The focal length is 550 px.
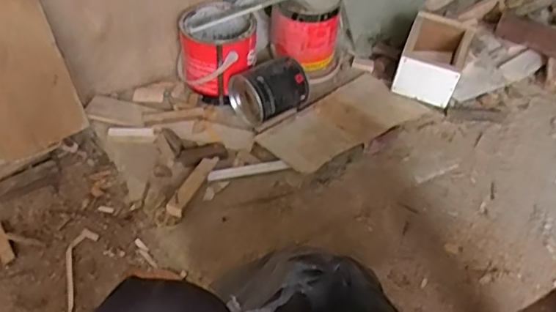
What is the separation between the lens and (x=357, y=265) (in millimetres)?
703

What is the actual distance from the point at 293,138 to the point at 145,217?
0.31 m

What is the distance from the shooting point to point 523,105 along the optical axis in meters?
1.19

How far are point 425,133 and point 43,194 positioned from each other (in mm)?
740

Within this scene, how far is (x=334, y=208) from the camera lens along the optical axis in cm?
96.2

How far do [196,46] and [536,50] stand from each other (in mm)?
801

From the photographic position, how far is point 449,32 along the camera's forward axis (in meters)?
1.18

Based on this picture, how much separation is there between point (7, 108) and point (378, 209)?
2.264ft

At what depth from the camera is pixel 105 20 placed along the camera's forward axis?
1074 millimetres

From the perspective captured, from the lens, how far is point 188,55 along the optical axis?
1.10 m

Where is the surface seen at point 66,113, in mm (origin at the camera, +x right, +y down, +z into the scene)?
(-418, -85, 1082)

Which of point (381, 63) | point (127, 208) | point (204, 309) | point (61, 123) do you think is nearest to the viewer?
point (204, 309)

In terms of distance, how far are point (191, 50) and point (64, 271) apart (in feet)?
1.55

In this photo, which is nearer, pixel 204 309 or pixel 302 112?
pixel 204 309

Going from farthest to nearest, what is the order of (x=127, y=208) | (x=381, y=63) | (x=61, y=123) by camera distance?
1. (x=381, y=63)
2. (x=61, y=123)
3. (x=127, y=208)

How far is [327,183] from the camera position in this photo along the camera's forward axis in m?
1.00

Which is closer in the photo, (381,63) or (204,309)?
(204,309)

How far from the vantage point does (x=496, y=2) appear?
1413mm

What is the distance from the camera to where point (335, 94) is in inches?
46.45

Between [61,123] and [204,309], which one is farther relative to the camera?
[61,123]

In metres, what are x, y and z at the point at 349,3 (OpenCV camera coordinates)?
(0.168, -0.360, 1.290)

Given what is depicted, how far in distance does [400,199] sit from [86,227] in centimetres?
55.5

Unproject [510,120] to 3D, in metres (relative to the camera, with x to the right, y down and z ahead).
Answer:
(0.490, -0.075, 1.152)
